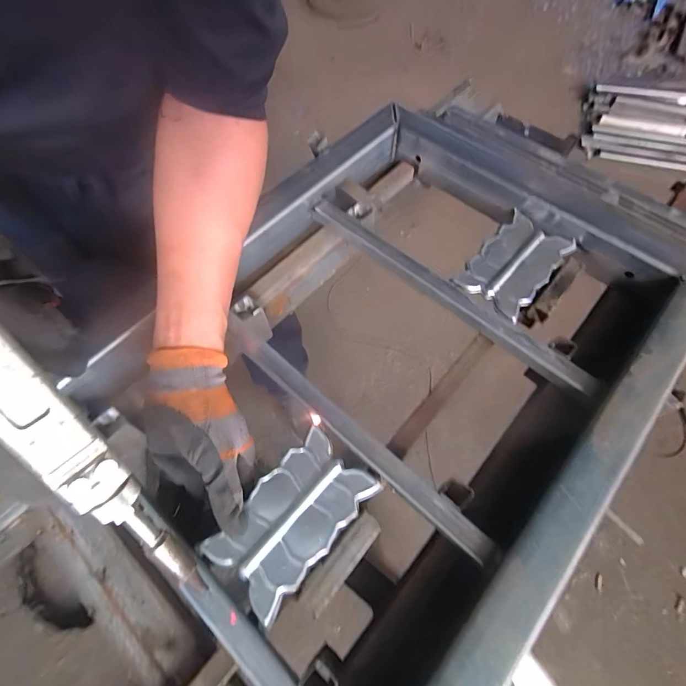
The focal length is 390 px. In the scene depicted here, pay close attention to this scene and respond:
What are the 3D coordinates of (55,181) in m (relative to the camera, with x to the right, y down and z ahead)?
(-0.321, -0.180, 0.436)

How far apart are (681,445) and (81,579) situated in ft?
5.154

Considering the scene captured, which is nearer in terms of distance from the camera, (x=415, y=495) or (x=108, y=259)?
(x=415, y=495)

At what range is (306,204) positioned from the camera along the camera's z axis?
0.467 m

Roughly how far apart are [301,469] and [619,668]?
121.1 cm

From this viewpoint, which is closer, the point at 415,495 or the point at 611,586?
the point at 415,495

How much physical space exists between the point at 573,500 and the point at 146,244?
524mm

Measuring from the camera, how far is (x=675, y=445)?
1.236 meters

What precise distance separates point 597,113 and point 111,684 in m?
2.914

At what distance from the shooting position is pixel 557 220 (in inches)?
17.91

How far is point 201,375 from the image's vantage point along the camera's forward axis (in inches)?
12.50

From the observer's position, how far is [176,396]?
310 mm

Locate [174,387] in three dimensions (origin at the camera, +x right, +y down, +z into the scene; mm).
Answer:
(-135, 36, 314)

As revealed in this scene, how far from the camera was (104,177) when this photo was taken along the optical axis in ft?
1.483

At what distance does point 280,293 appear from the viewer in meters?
0.462

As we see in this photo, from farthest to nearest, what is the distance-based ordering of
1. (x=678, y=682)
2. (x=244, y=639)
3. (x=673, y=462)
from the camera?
(x=673, y=462) > (x=678, y=682) > (x=244, y=639)

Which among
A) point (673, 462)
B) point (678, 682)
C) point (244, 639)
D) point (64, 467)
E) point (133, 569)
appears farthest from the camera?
point (673, 462)

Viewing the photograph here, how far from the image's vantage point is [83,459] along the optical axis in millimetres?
210

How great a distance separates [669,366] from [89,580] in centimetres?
53.8

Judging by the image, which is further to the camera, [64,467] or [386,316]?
[386,316]

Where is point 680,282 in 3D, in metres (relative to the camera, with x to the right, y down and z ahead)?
(0.338, -0.060, 0.392)

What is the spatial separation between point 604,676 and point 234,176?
1392 mm

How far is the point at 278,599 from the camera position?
29.6 centimetres
